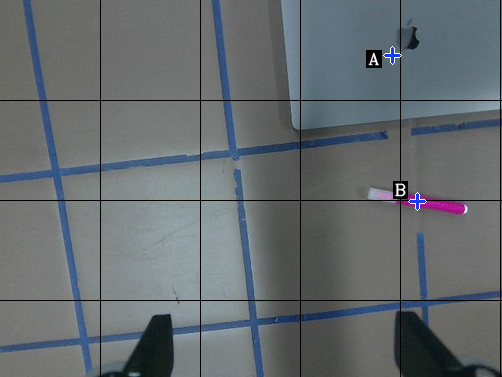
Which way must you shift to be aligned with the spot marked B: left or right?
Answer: right
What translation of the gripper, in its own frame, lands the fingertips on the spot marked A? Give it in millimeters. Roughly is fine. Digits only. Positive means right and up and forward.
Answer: +166, +196, +325
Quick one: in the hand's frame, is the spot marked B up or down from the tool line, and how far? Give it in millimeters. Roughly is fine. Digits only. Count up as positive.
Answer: +7
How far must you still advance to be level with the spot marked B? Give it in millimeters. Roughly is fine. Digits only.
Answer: 326
